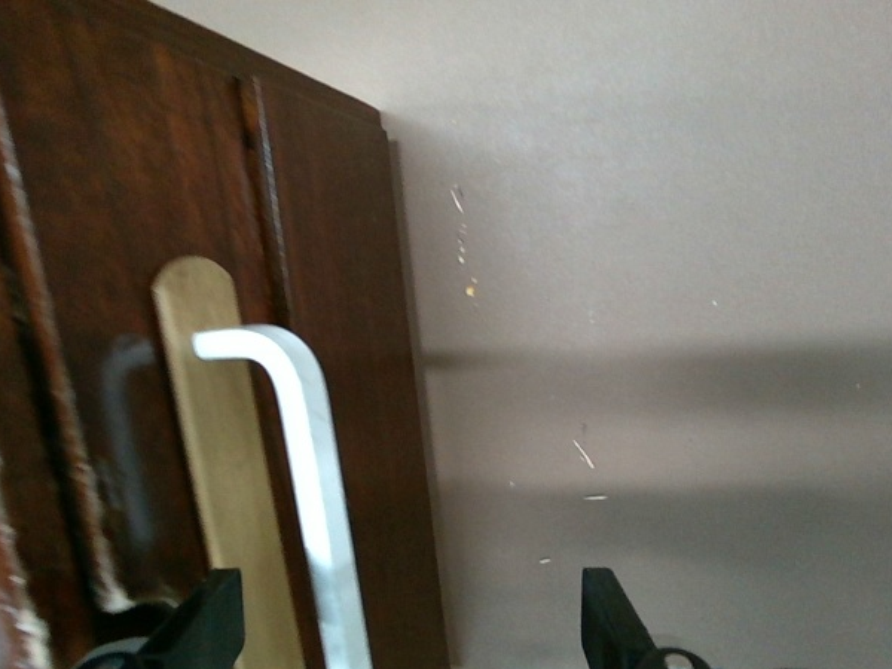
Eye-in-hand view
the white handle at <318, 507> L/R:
left
